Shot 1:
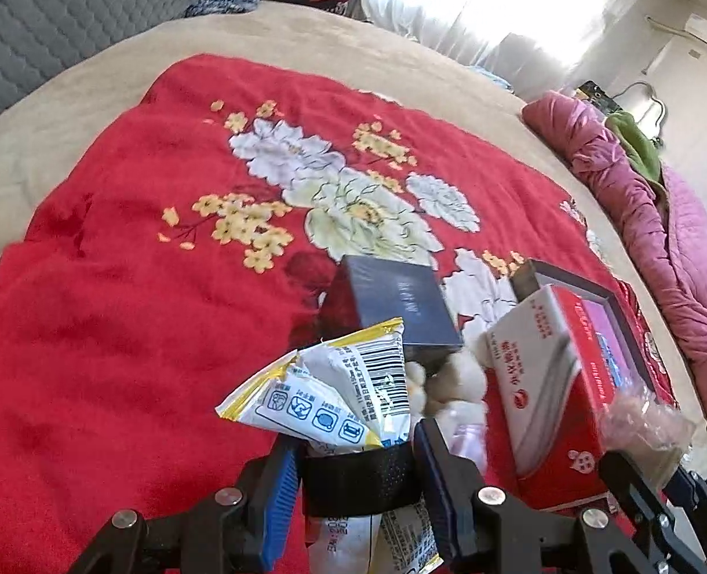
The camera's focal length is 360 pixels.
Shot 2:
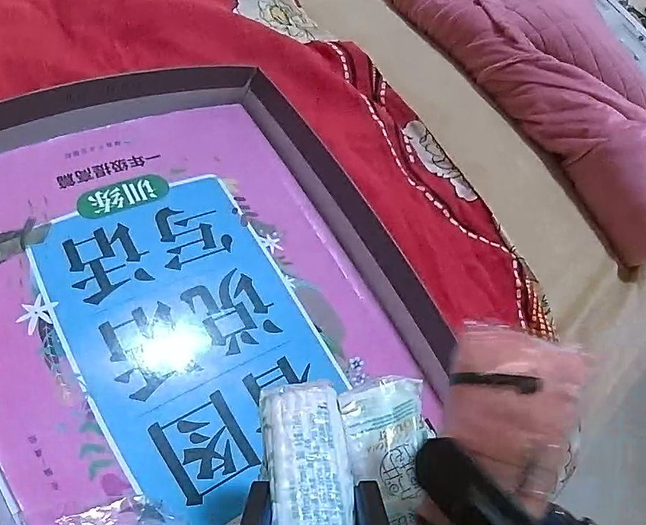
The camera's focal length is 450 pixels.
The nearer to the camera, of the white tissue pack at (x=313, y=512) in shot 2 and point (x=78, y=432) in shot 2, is the white tissue pack at (x=313, y=512) in shot 2.
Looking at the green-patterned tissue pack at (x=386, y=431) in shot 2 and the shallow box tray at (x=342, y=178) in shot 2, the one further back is the shallow box tray.
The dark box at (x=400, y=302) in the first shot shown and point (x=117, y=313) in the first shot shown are 19 cm apart.
